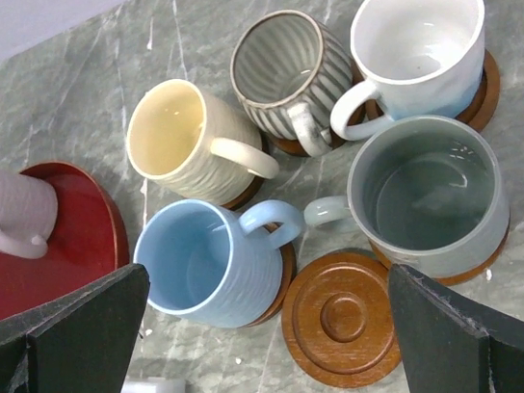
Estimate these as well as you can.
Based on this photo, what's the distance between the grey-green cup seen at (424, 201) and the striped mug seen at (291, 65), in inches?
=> 6.8 in
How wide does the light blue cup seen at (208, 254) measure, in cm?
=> 8.6 cm
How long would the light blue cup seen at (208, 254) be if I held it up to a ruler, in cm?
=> 12.1 cm
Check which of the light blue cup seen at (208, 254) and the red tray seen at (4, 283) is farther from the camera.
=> The red tray
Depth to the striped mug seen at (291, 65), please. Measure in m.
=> 0.385 m
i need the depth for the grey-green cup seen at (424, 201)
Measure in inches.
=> 13.3 in
